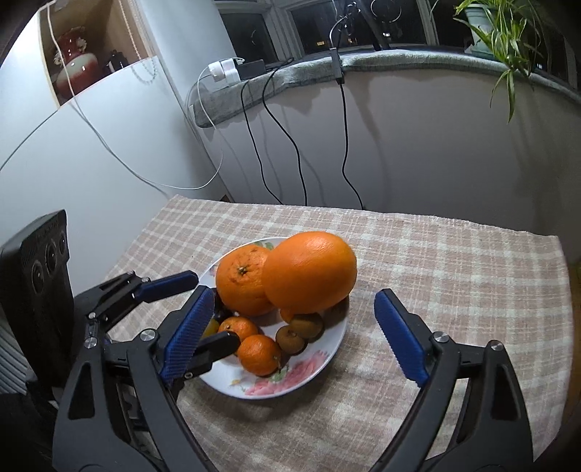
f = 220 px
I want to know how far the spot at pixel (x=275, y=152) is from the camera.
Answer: About 51.6 cm.
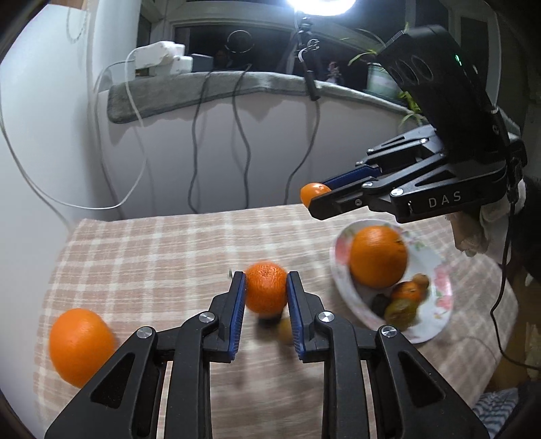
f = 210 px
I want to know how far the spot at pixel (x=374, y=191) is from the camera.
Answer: About 11.3 cm.
